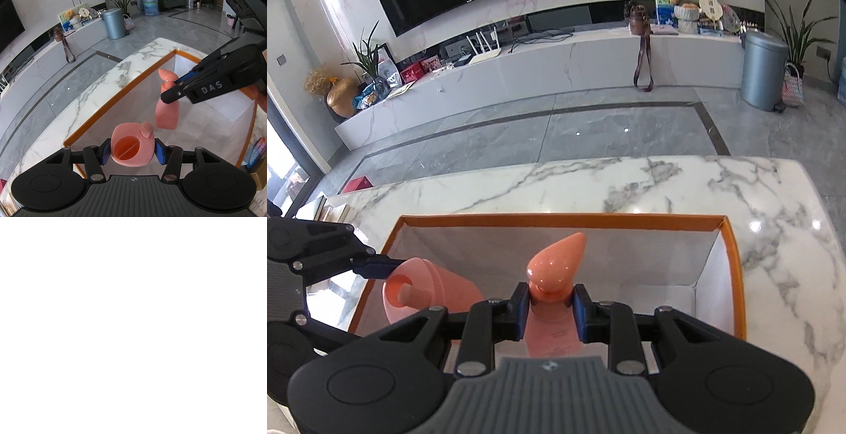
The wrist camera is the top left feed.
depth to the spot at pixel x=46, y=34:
1050 millimeters
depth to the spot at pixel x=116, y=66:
406 millimeters
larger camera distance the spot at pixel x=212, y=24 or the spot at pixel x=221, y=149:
The spot at pixel x=212, y=24
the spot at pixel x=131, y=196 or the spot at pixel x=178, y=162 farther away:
The spot at pixel x=178, y=162
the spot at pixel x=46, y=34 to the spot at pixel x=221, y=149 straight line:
1863 millimeters
